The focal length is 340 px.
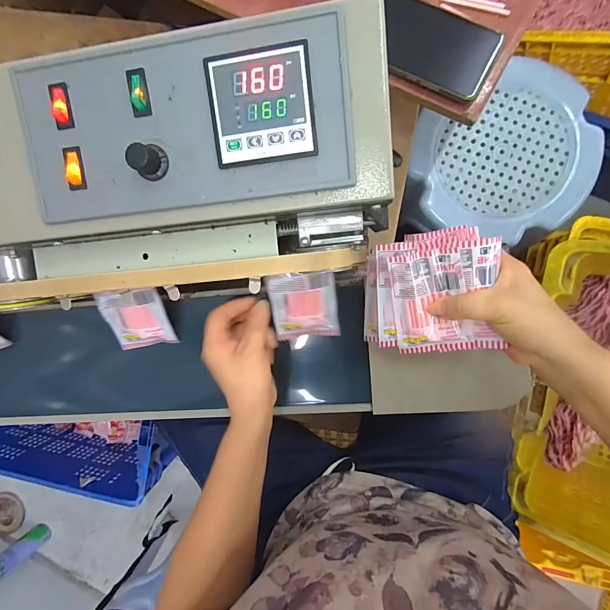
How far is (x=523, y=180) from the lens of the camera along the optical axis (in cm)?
56.1

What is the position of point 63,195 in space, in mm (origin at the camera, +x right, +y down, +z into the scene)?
(-185, -84, 260)

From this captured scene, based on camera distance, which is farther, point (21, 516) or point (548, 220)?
point (21, 516)

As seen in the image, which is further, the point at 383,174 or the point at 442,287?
the point at 442,287

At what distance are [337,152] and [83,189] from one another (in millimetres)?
194

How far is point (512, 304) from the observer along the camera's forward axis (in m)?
0.27

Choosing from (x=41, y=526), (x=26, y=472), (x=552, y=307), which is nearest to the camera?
(x=552, y=307)

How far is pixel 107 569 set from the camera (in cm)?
116.9

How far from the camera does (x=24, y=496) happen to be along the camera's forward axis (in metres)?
1.21

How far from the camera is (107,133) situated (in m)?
0.25

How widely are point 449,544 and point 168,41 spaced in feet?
1.34

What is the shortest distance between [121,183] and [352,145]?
0.570ft

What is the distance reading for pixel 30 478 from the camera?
878 millimetres

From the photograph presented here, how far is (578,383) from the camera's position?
26.5 cm

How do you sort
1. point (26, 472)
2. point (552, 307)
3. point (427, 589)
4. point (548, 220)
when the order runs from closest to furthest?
point (427, 589) < point (552, 307) < point (548, 220) < point (26, 472)

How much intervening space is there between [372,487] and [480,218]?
17.93 inches

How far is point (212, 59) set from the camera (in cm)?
23.1

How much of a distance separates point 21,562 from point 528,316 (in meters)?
1.63

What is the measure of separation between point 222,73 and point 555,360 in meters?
0.32

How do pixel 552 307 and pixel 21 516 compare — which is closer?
pixel 552 307

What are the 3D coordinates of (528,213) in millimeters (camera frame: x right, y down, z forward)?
(368, -151, 559)

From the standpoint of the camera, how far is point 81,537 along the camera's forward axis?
1202mm

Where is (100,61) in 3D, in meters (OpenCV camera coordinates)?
(-0.143, -0.171, 0.238)
